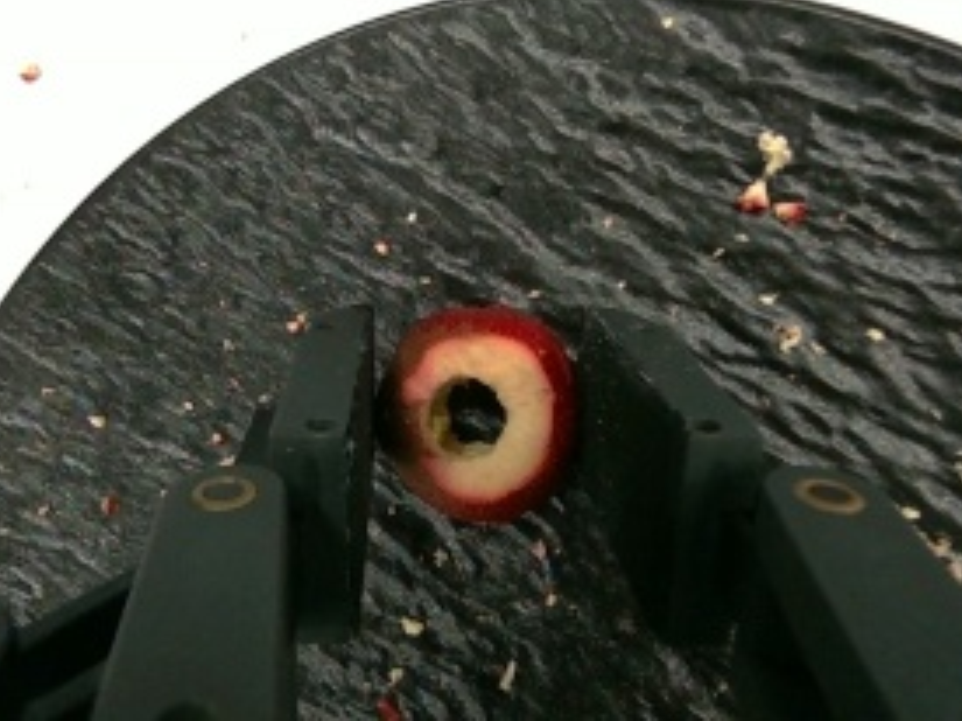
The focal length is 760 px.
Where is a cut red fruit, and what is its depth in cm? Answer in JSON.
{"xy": [477, 393], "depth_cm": 8.8}
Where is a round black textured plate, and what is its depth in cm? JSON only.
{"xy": [508, 134], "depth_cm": 11.3}
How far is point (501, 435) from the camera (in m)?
0.083
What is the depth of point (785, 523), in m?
0.061
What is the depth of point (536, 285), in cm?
11.4
